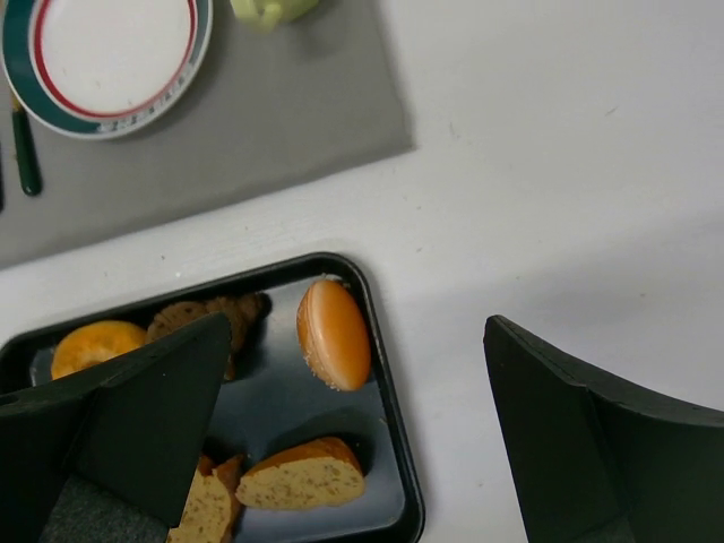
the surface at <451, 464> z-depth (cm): 34.7
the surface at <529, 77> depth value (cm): 35.2
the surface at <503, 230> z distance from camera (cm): 35.0
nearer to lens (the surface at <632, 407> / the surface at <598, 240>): surface at <632, 407>
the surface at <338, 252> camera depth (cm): 36.7
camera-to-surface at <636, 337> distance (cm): 33.3
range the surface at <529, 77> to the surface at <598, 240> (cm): 14.0
